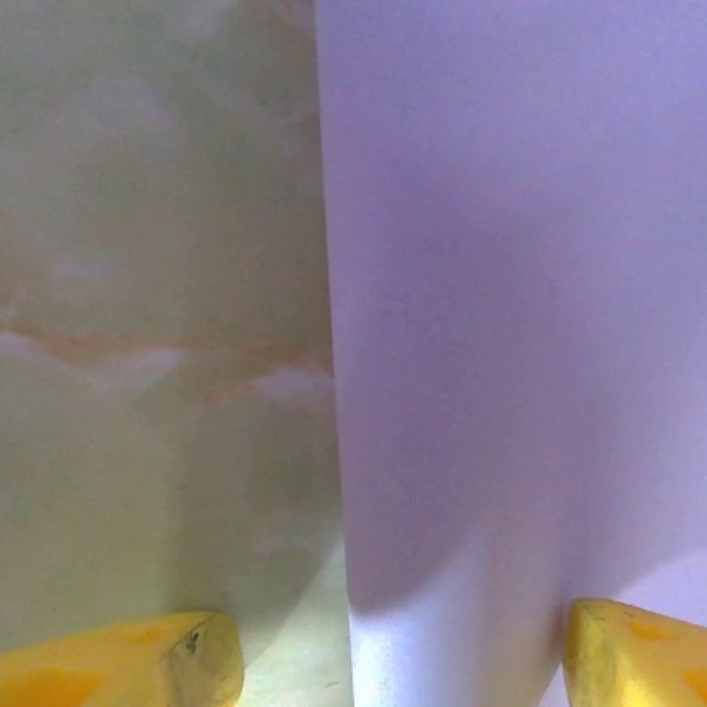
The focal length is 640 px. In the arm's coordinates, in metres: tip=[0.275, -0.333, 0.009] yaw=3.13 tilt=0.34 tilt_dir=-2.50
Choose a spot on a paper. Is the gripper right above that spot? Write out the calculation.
Paper: at (595, 325)
Where the gripper would land: (390, 589)
Offset right in the picture ≈ 0.027 m
Offset up in the picture ≈ 0.039 m
Picture right, in the arm's axes = (cos(yaw), sin(yaw)) = (cos(3.13), sin(3.13)) = (-1.000, 0.012)
Picture up, in the arm's axes = (-sin(yaw), cos(yaw)) = (-0.012, -1.000)
Move = offset right * picture right + offset up * picture up = 0.027 * (-1.000, 0.012) + 0.039 * (-0.012, -1.000) = (-0.027, -0.039) m
Goal = tip + move = (0.275, -0.333) + (-0.027, -0.039) = (0.248, -0.372) m
Distance to move = sqrt((-0.027)^2 + (-0.039)^2) = 0.047 m
Lined up (within 0.02 m)? 0.047 >= 0.02, so no
